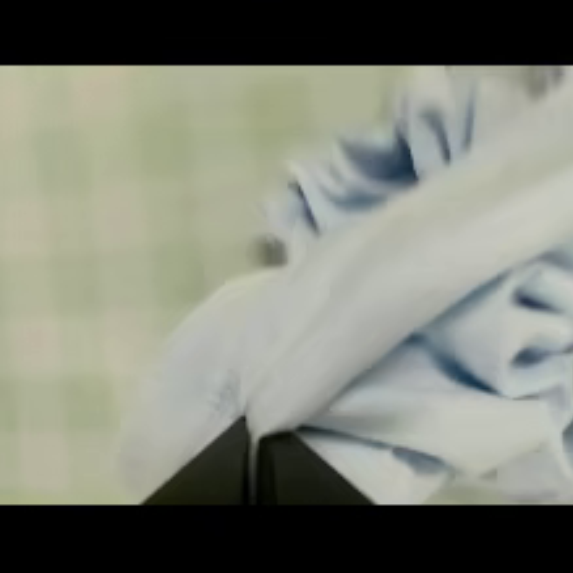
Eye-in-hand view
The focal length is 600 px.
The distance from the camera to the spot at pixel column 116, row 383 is 40.7 cm.
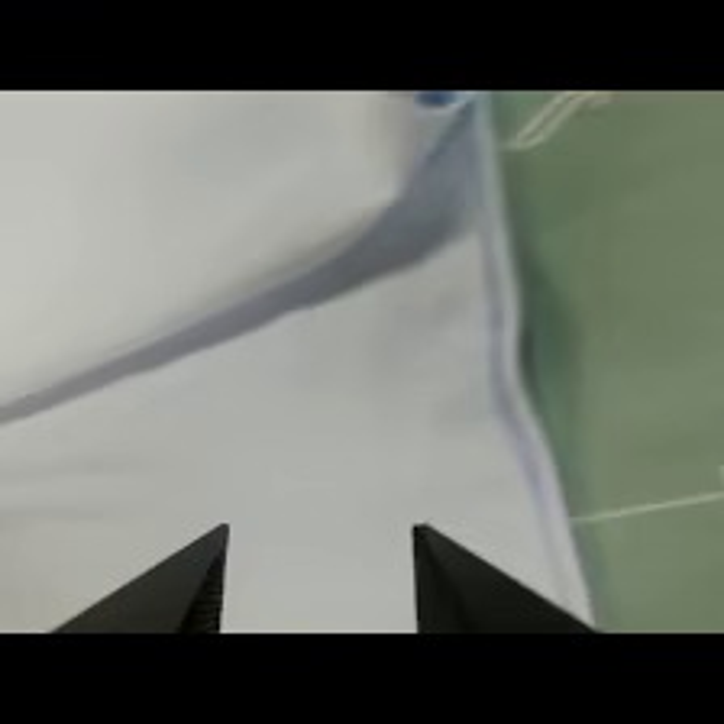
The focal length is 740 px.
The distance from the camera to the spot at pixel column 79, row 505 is 41.1 cm.
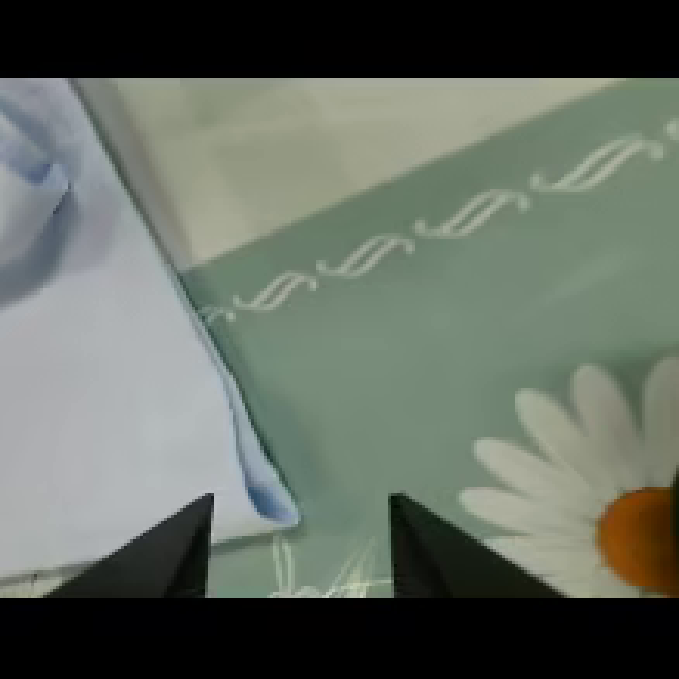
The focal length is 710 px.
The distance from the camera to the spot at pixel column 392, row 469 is 25.8 cm.
